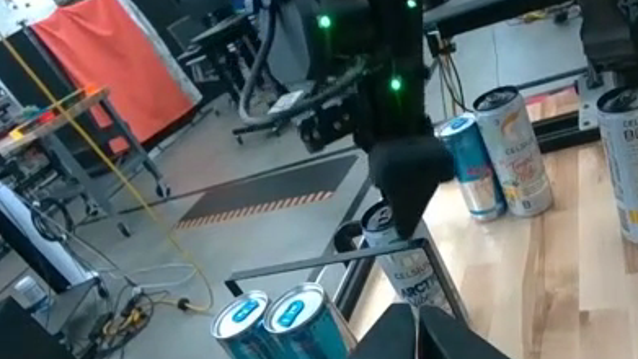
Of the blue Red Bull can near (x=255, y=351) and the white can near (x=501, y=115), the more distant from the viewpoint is the white can.
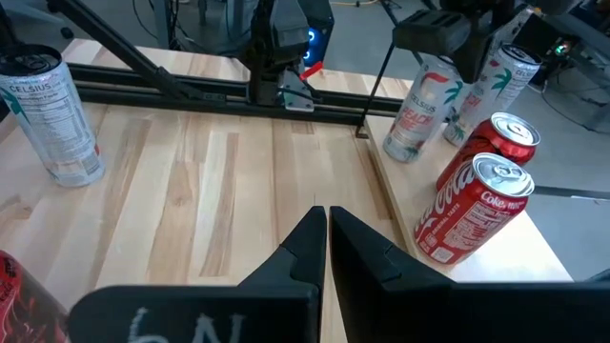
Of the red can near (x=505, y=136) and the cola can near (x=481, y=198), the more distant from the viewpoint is the red can.
